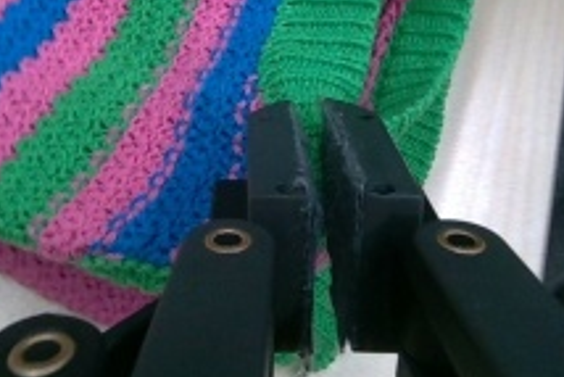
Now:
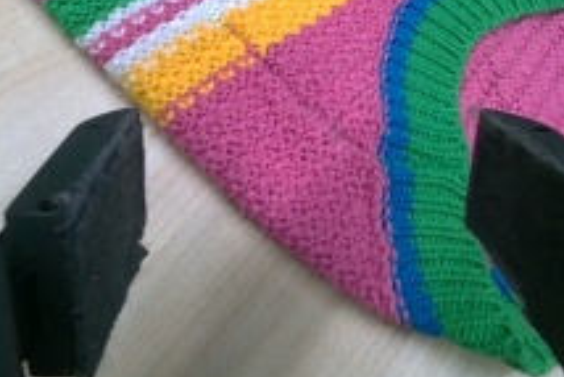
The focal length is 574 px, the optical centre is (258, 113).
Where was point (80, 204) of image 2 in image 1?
on the gripper
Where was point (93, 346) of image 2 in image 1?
on the gripper
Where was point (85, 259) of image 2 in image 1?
on the gripper
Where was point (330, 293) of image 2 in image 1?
out of view
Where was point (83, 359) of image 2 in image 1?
on the gripper
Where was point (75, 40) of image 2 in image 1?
out of view
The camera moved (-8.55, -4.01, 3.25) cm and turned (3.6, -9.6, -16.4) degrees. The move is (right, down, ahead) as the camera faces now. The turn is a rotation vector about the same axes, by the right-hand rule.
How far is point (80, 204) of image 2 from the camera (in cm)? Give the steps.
Match in image 1: it moves with the camera, so can't triangulate
Depth by eye: about 7.1 cm
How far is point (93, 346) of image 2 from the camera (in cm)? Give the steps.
Match in image 1: it moves with the camera, so can't triangulate
Depth by eye: about 7.3 cm
